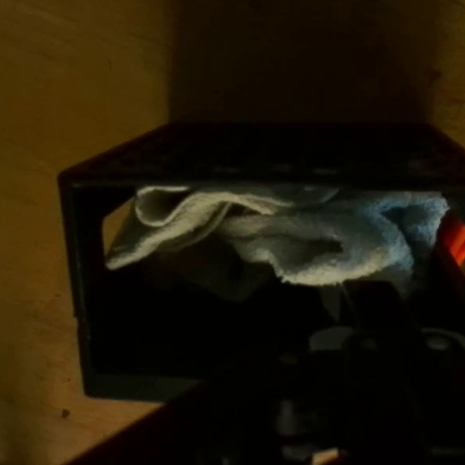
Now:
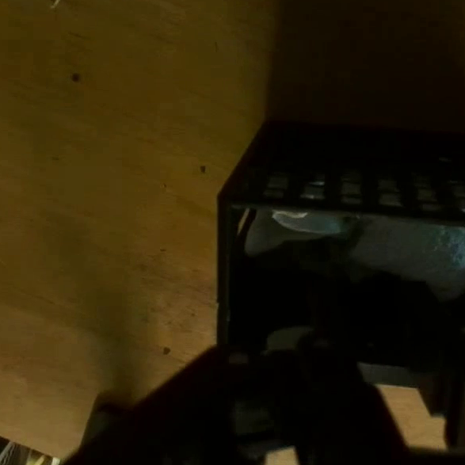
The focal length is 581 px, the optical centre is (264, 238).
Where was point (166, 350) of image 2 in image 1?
[65, 413]
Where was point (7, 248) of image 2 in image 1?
out of view
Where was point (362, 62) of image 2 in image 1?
[270, 81]
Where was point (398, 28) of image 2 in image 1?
[308, 45]
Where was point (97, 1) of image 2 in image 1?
out of view
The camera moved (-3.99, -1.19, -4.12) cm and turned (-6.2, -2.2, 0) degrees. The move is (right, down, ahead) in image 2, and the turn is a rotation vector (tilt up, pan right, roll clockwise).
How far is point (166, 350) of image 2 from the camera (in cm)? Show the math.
Same point in image 1: (65, 413)
Lens distortion: small
Without the rotation = (65, 413) rotated by (6.2, 2.2, 0) degrees = (94, 345)
Disparity in x = 94 − 166 = -72 px
Pixels from centre = 94 − 264 = -170 px
Depth = (focal length × move right − pixels from centre × move ahead) / disparity = (581 × (-3.99) − (-170) × (-4.12)) / (-72) = (-2318.19 − 700.4) / (-72) = -3018.59 / (-72) = 41.9 cm
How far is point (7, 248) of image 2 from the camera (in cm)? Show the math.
Same point in image 1: out of view, so can't triangulate
Estimated depth ≈ 40.6 cm
